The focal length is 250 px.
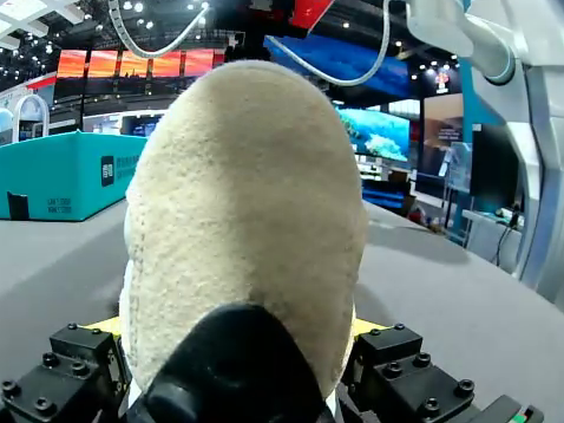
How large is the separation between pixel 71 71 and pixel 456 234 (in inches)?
279.96

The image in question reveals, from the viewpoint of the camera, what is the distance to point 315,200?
0.211 feet

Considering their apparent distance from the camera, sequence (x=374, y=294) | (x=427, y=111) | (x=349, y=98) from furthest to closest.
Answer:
(x=427, y=111) → (x=349, y=98) → (x=374, y=294)

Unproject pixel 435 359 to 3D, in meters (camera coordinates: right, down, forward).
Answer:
(0.101, 0.088, 0.113)

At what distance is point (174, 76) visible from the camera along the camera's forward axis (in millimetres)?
4361

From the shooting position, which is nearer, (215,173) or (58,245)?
(215,173)

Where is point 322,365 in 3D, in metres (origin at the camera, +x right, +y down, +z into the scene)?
(0.013, 0.044, 0.062)

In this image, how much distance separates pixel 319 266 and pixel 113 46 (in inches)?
244.17

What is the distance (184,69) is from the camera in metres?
4.391

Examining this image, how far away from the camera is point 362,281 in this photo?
0.215 meters

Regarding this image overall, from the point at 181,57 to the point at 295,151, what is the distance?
5.744m

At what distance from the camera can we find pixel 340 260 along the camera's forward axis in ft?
0.215

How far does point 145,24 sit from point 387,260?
5722mm

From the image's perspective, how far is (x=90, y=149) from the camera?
30.1cm

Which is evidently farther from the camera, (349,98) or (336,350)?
(349,98)

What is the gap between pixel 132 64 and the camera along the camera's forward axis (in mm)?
3955

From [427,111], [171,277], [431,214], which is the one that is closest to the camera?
[171,277]

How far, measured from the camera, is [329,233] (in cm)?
6.4

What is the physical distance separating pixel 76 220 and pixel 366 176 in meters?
2.843

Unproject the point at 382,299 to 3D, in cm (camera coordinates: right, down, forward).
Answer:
(8.5, 7.0, 18.6)

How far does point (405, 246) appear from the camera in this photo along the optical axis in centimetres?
32.4

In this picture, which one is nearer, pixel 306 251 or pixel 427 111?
pixel 306 251

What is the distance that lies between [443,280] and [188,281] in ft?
0.870
